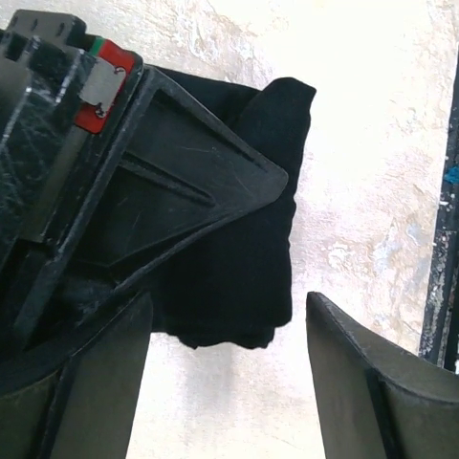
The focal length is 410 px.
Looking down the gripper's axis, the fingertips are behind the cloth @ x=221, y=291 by 1.8 centimeters.
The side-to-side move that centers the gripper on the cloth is 0.4 centimeters to the left.
